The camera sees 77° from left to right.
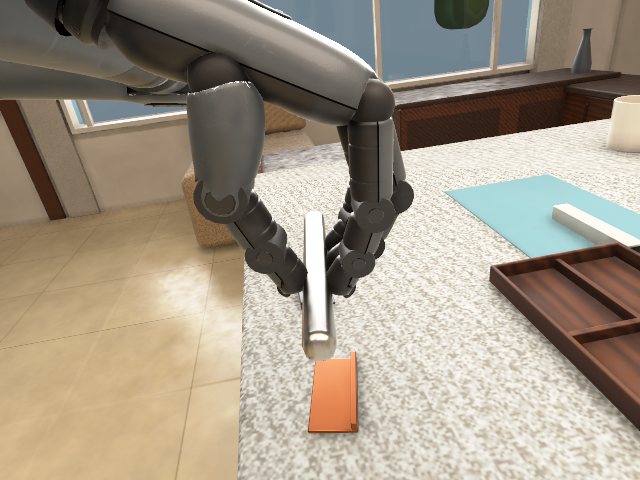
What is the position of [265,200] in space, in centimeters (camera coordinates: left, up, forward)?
(10.7, 7.8, 79.9)

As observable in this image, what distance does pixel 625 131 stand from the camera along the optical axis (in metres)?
0.788

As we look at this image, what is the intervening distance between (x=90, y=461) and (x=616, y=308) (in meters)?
1.384

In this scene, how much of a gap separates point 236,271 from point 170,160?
1438 millimetres

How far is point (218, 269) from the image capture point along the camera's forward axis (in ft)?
7.022

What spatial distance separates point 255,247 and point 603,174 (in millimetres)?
764

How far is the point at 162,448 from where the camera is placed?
1.206m

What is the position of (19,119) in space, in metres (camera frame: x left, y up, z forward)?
(2.073, 0.831, 2.797)

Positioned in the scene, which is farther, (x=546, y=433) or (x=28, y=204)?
(x=28, y=204)

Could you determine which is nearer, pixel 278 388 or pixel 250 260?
pixel 250 260

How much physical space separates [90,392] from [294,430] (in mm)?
1432

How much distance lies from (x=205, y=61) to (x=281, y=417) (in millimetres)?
286

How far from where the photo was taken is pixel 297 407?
0.343 metres

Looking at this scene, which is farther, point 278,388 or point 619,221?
point 619,221

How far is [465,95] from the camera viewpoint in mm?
2248

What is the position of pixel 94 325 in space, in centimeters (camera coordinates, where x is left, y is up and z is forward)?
(100.8, -38.2, 181.3)

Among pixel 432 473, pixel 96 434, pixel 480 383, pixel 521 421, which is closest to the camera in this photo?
pixel 432 473

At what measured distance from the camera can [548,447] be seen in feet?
0.941

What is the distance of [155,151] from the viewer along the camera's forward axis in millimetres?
3043

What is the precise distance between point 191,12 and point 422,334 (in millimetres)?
351

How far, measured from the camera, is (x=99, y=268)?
2.311 metres

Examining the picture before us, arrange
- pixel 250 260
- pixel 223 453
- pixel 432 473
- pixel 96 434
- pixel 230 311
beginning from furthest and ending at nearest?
1. pixel 230 311
2. pixel 96 434
3. pixel 223 453
4. pixel 432 473
5. pixel 250 260

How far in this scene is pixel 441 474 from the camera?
10.96 inches
